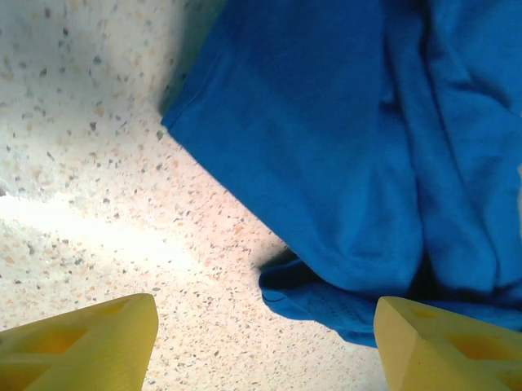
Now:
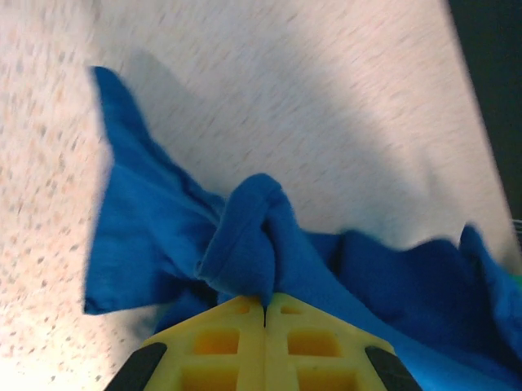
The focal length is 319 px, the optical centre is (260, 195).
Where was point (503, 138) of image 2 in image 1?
out of view
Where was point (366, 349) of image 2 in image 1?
on the gripper
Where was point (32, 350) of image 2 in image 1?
[44, 71]
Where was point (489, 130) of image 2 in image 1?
out of view
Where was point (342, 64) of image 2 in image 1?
out of view
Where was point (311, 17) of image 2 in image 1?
out of view
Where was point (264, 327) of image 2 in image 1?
on the gripper
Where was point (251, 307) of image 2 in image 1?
on the gripper
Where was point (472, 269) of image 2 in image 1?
out of view
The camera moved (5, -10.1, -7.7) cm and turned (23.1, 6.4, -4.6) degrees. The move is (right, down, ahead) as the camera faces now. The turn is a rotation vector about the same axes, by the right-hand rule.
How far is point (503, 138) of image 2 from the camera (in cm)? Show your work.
Match in image 1: out of view, so can't triangulate
Estimated depth: about 46.4 cm
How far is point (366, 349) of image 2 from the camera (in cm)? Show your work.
Match in image 1: it moves with the camera, so can't triangulate
Estimated depth: about 6.1 cm
